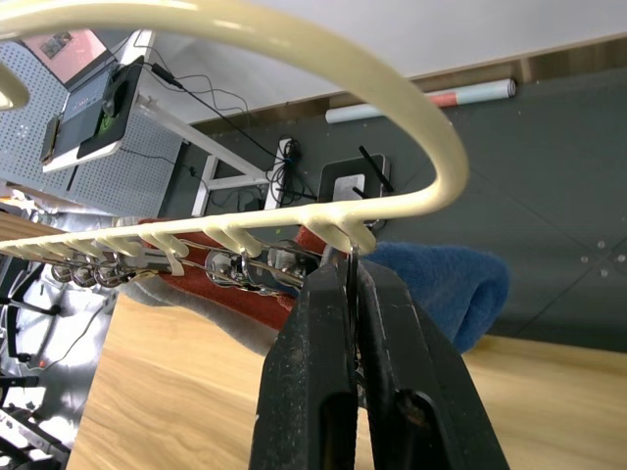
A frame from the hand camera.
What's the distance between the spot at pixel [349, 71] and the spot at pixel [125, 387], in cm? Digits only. 63
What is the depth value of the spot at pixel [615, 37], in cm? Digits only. 84
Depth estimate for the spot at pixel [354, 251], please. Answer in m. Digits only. 0.09
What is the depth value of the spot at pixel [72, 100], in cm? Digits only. 119
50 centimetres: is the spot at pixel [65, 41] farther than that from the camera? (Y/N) Y
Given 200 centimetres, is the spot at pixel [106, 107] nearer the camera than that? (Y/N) Y
